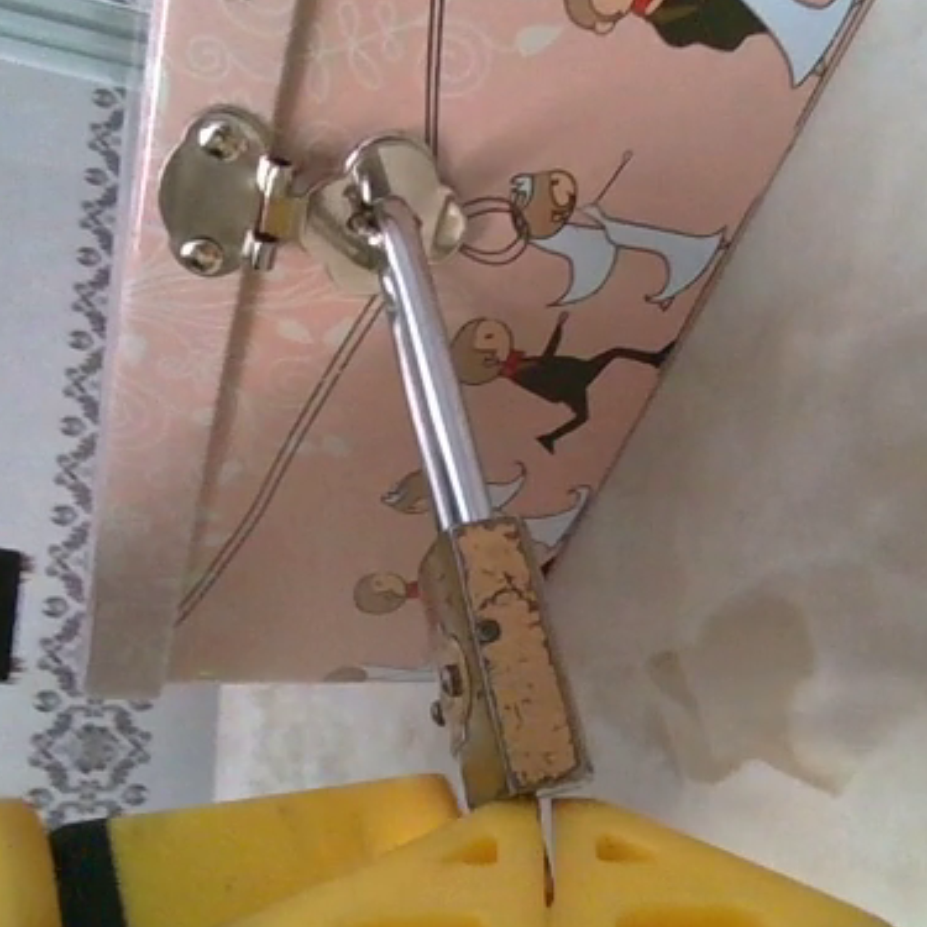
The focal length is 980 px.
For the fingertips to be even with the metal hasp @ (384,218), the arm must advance fifty-seven millimetres.
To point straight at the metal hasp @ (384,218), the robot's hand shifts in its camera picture up.
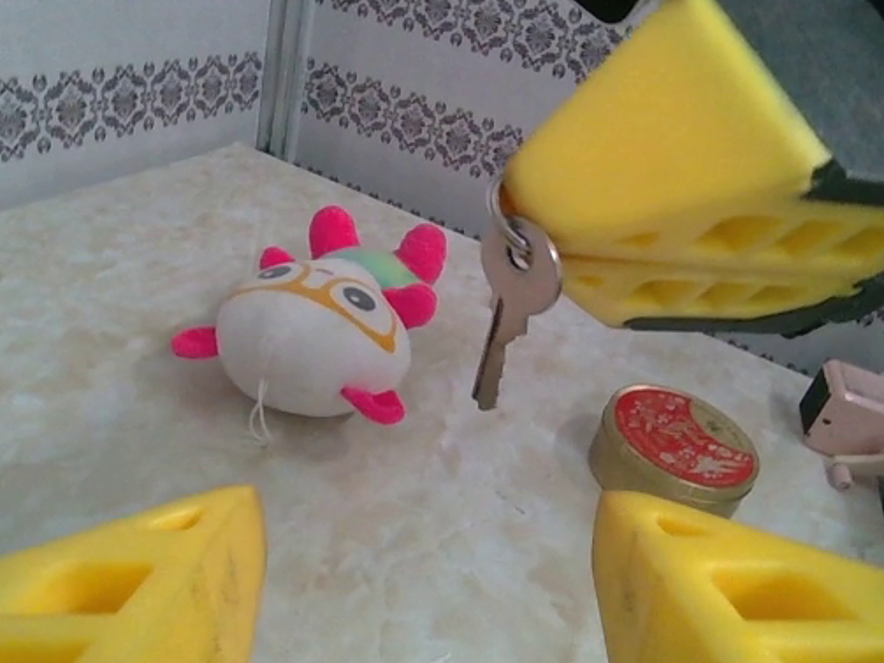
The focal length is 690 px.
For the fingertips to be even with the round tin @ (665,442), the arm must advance two hundred seventy-two millimetres.
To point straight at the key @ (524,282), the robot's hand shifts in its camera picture up.
